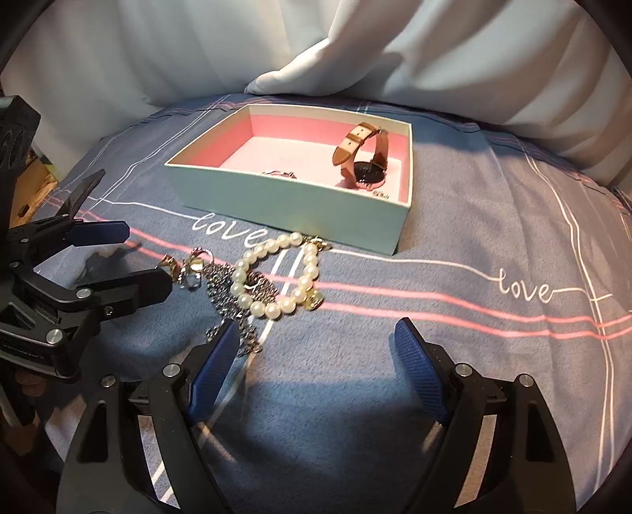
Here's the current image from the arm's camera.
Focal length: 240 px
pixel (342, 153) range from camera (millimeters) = 190
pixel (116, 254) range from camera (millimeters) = 175
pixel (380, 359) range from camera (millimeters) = 123
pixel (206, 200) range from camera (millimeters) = 192
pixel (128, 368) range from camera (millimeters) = 112
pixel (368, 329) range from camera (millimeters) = 136
